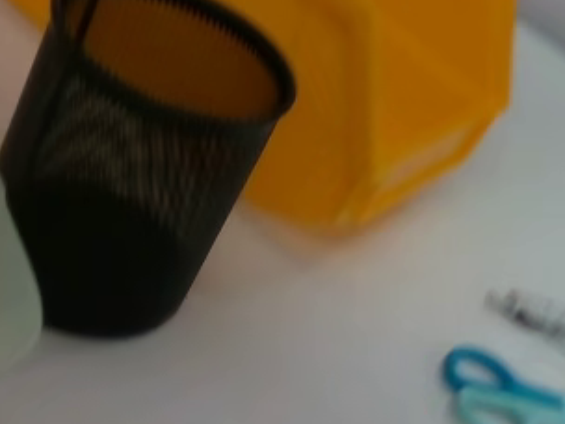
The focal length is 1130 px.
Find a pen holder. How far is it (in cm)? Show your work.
Location: (153, 103)
Edge pixels: (19, 101), (226, 215)
Apparent size = sqrt((226 - 19)**2 + (215 - 101)**2) = 236 px
True size ~ 7.6 cm
Distance = focal length * true size / apparent size = 1130 * 7.6 / 236 = 36.4 cm
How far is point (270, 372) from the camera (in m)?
0.43
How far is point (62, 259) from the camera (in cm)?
37.4
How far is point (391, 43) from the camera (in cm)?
56.7
